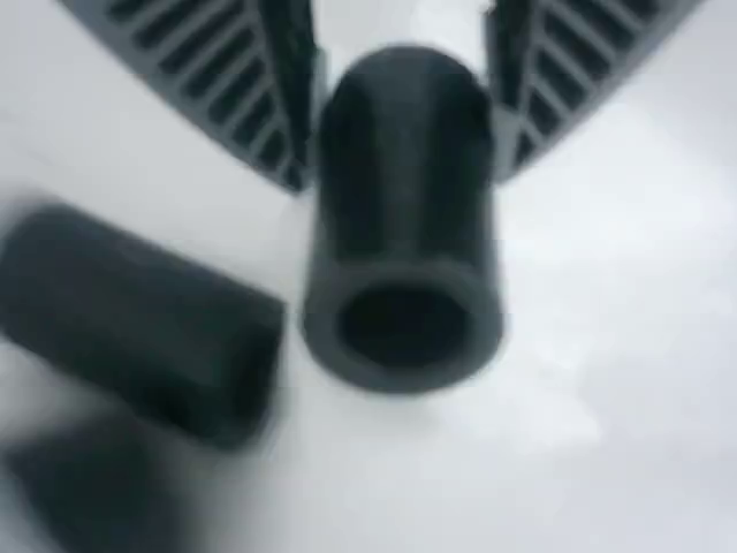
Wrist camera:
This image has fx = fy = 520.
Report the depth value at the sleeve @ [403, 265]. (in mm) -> 84
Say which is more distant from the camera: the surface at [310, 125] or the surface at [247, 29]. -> surface at [310, 125]
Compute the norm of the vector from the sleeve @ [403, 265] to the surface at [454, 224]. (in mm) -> 12
